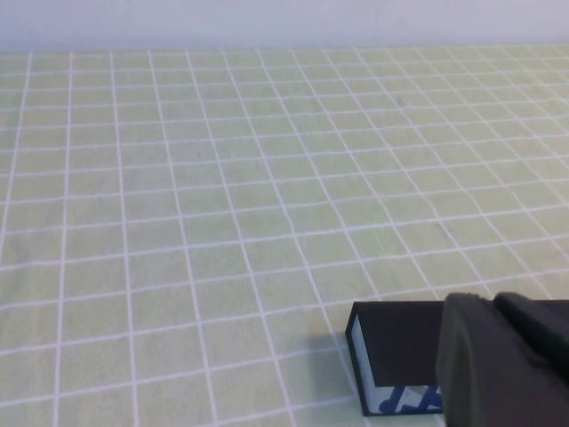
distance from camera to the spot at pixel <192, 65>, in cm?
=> around 69.8 cm
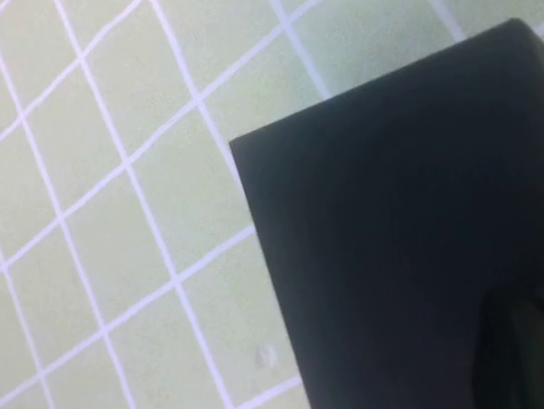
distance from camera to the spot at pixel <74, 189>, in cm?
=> around 26.1 cm
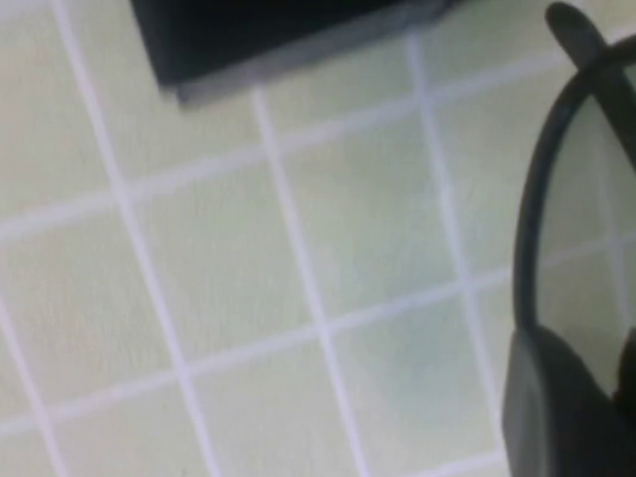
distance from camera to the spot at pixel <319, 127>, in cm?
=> around 20.1 cm
